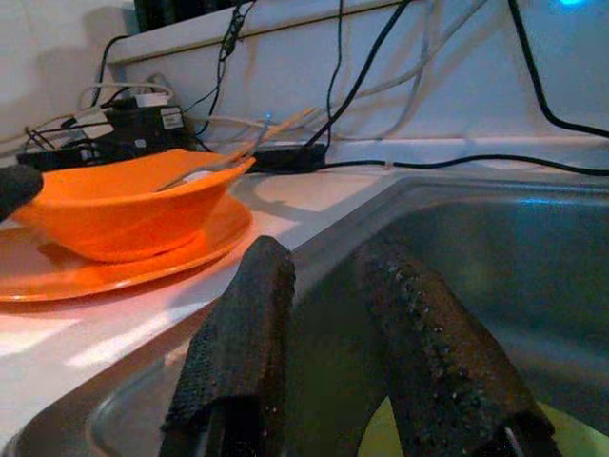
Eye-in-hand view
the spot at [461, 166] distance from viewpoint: 0.460m
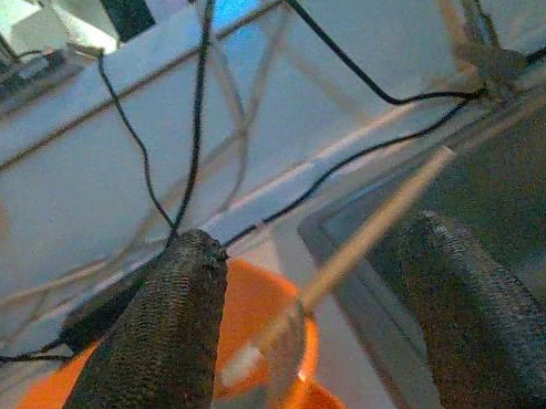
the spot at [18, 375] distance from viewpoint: 0.484m
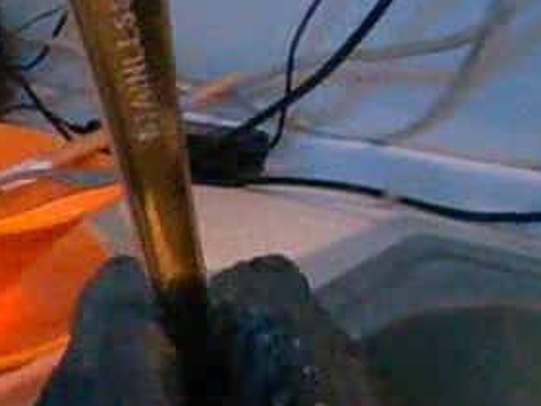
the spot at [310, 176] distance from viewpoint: 0.564m
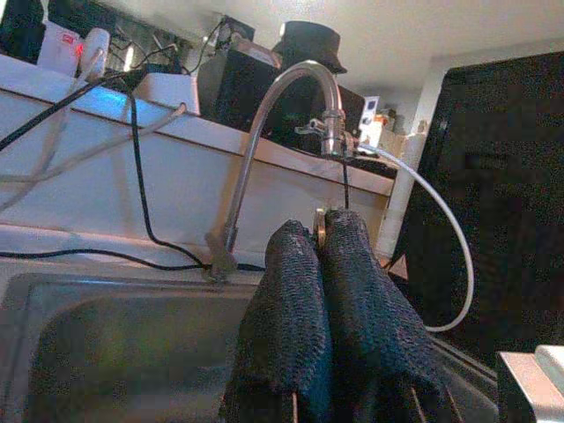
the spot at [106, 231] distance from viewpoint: 0.507m
